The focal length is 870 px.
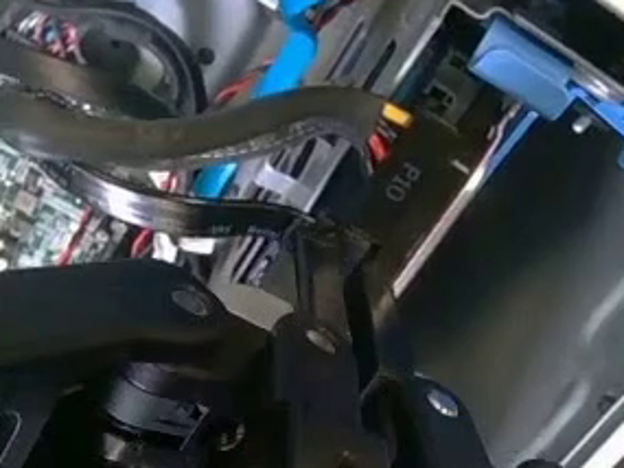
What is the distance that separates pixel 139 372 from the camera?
103mm

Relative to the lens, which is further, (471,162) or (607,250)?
(607,250)

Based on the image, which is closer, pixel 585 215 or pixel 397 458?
pixel 397 458

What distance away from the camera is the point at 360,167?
0.525 feet

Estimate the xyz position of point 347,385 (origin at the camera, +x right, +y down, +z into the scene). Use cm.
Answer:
(0.4, 1.9, 10.9)

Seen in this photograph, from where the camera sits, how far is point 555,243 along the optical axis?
0.744 ft

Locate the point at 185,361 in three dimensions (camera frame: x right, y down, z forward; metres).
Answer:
(-0.016, 0.016, 0.106)

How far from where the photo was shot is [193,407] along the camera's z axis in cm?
10.9

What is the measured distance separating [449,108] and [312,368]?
6.3 cm

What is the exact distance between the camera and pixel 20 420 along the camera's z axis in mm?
92

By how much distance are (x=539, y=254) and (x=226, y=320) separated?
13.6 cm

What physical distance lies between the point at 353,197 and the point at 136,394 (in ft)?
0.221

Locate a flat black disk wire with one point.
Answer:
(125, 154)

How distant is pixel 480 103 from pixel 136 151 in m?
0.059

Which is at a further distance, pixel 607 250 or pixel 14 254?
pixel 14 254

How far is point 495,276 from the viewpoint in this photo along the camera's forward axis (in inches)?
9.65

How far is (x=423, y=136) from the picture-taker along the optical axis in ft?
0.500

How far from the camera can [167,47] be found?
0.928 ft
